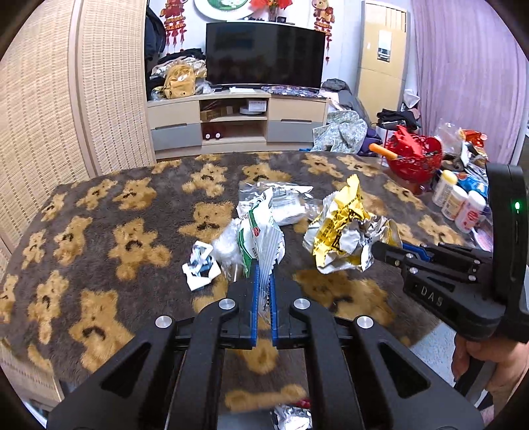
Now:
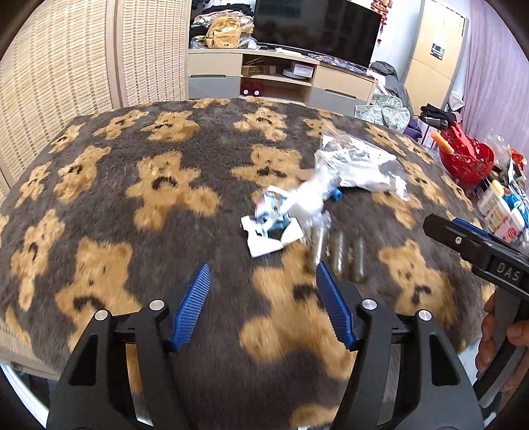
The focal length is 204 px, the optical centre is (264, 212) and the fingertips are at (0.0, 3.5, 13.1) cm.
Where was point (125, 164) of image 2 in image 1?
[104, 232]
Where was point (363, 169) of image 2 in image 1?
[283, 206]
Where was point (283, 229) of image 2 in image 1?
[209, 269]
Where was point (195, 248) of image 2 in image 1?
[156, 289]
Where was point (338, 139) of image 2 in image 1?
[257, 188]
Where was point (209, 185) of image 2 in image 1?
[163, 243]
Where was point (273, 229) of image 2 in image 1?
[203, 270]
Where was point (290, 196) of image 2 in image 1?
[208, 246]
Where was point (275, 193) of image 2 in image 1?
[199, 246]
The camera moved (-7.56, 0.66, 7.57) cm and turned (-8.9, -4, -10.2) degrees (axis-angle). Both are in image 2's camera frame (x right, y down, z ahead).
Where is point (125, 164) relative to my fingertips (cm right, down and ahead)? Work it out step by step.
Match in image 1: (104, 232)
Lens distortion: too large to triangulate
Depth ≈ 23.0 cm
Right of the camera ≈ -19.5 cm
Down from the camera ≈ -6.8 cm
Offset = (right, down, depth) - fingertips = (-19.5, -6.8, 23.0) - (0.0, 3.5, 13.1) = (-19.5, -10.3, 9.9) cm
Would closing now pinch that exact spot? no
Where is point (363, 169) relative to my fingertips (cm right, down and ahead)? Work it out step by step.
Match in image 1: (283, 206)
Lens distortion: too large to triangulate
Depth ≈ 23.3 cm
Right of the camera ≈ 12.5 cm
Down from the camera ≈ -5.4 cm
Offset = (right, down, depth) - fingertips = (12.5, -5.4, 23.3) - (0.0, 3.5, 13.1) = (12.5, -8.9, 10.2) cm
Would closing now pinch that exact spot? no
